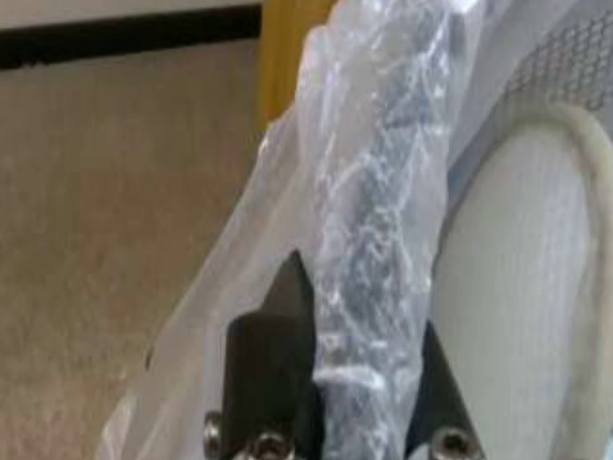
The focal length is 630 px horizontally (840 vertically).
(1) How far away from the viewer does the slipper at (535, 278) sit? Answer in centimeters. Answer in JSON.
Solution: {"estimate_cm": 15.5}
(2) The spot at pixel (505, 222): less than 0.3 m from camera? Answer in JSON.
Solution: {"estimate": true}
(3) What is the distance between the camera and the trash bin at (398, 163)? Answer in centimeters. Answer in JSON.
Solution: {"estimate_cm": 11.3}
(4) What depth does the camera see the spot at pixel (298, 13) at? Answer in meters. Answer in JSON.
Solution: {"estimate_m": 0.802}
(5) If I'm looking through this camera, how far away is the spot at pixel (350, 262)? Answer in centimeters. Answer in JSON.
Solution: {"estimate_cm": 10.9}
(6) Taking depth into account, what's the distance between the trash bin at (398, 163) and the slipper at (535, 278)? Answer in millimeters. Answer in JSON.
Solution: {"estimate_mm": 60}
